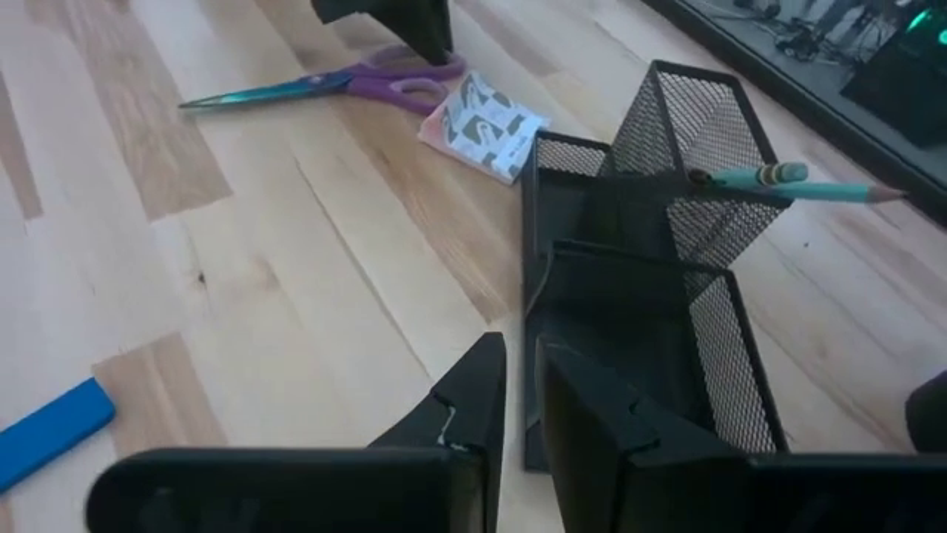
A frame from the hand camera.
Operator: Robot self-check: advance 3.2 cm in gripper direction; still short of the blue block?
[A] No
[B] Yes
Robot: [B] Yes
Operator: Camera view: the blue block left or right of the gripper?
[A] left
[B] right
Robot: [A] left
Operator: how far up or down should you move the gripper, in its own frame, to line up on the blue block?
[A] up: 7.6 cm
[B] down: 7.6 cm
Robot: [B] down: 7.6 cm
